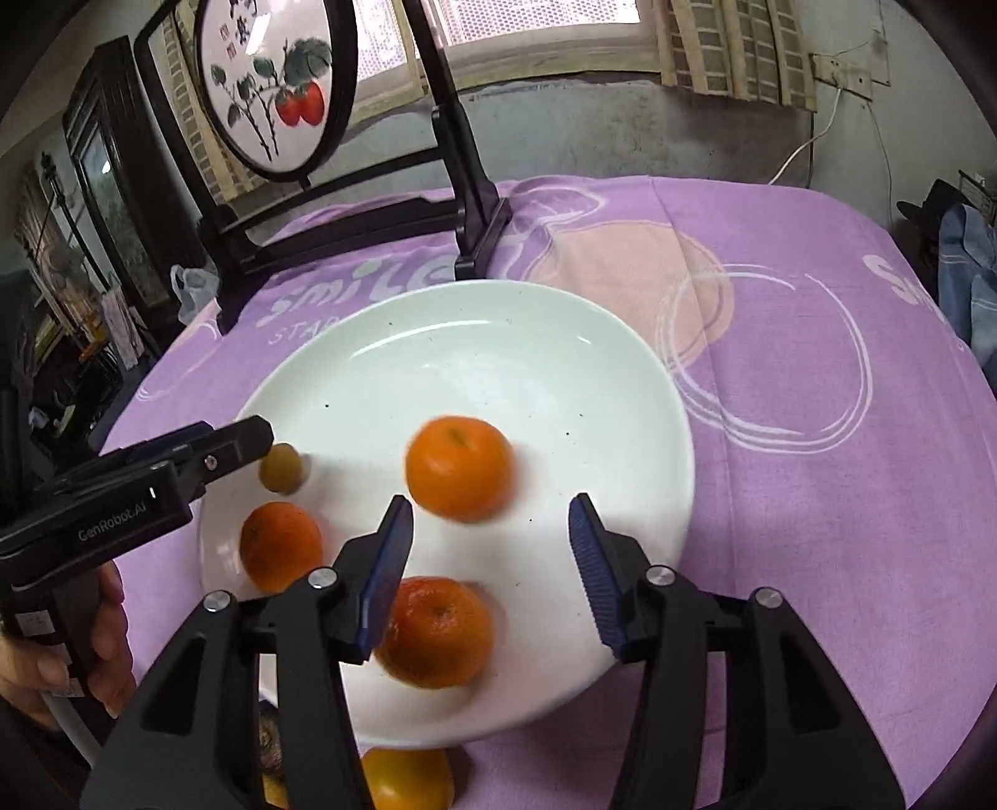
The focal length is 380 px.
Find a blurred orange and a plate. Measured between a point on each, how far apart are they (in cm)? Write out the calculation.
Blurred orange: pixel (460, 466), depth ≈ 14.8 cm
Plate: pixel (498, 349), depth ≈ 22.5 cm
Offset across the image ≈ 6.0 cm
Depth offset = 22.5 - 14.8 = 7.7 cm
Distance = sqrt(offset across the image^2 + depth offset^2) = sqrt(6.0^2 + 7.7^2) = 9.8 cm
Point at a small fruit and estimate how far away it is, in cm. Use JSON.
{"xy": [282, 466], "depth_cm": 18.7}
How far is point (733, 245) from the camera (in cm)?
23.3
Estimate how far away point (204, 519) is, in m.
0.16
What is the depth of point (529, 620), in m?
0.13
